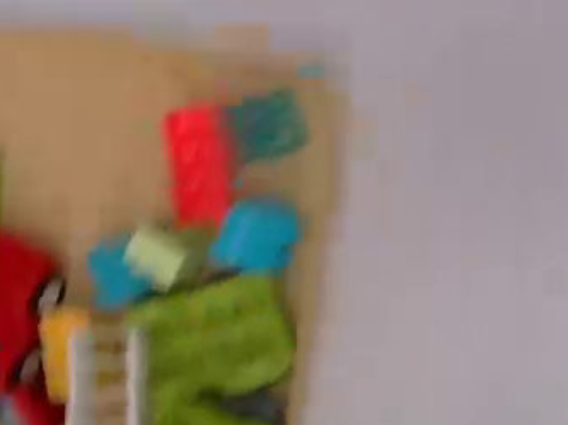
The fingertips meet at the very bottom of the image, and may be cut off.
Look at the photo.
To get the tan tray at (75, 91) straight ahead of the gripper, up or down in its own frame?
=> down
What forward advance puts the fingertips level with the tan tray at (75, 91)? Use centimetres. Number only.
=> 30.5
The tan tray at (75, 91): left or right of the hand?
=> left
